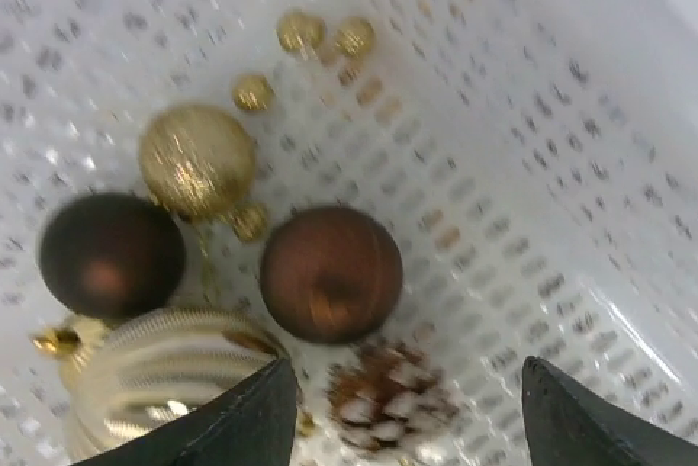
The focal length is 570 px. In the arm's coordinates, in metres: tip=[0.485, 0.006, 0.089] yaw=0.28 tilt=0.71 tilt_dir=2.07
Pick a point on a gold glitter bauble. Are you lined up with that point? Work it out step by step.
Gold glitter bauble: pixel (198, 160)
Spot straight below the gripper: (443, 319)
Offset right in the picture ≈ -0.077 m
Offset up in the picture ≈ 0.059 m
Picture right, in the arm's axes = (cos(yaw), sin(yaw)) = (cos(0.28), sin(0.28)) = (0.961, 0.276)
Picture up, in the arm's axes = (-sin(yaw), cos(yaw)) = (-0.276, 0.961)
Move = offset right * picture right + offset up * picture up = -0.077 * (0.961, 0.276) + 0.059 * (-0.276, 0.961) = (-0.090, 0.035) m
Target = tip + move = (0.485, 0.006) + (-0.090, 0.035) = (0.395, 0.041) m
Distance to move = sqrt((-0.090)^2 + 0.035^2) = 0.097 m
Lined up (within 0.02 m)? 0.097 >= 0.02, so no
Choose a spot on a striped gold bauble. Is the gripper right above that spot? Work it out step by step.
Striped gold bauble: pixel (160, 369)
Spot straight below the gripper: (443, 319)
Offset right in the picture ≈ -0.073 m
Offset up in the picture ≈ -0.002 m
Picture right, in the arm's axes = (cos(yaw), sin(yaw)) = (cos(0.28), sin(0.28)) = (0.961, 0.276)
Picture up, in the arm's axes = (-sin(yaw), cos(yaw)) = (-0.276, 0.961)
Move = offset right * picture right + offset up * picture up = -0.073 * (0.961, 0.276) + (-0.002) * (-0.276, 0.961) = (-0.070, -0.022) m
Target = tip + move = (0.485, 0.006) + (-0.070, -0.022) = (0.415, -0.016) m
Distance to move = sqrt((-0.070)^2 + (-0.022)^2) = 0.073 m
Lined up (within 0.02 m)? 0.073 >= 0.02, so no
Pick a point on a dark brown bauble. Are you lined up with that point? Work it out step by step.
Dark brown bauble: pixel (111, 253)
Spot straight below the gripper: (443, 319)
Offset right in the picture ≈ -0.107 m
Offset up in the picture ≈ 0.030 m
Picture right, in the arm's axes = (cos(yaw), sin(yaw)) = (cos(0.28), sin(0.28)) = (0.961, 0.276)
Picture up, in the arm's axes = (-sin(yaw), cos(yaw)) = (-0.276, 0.961)
Move = offset right * picture right + offset up * picture up = -0.107 * (0.961, 0.276) + 0.030 * (-0.276, 0.961) = (-0.111, -0.001) m
Target = tip + move = (0.485, 0.006) + (-0.111, -0.001) = (0.374, 0.005) m
Distance to move = sqrt((-0.111)^2 + (-0.001)^2) = 0.111 m
Lined up (within 0.02 m)? 0.111 >= 0.02, so no
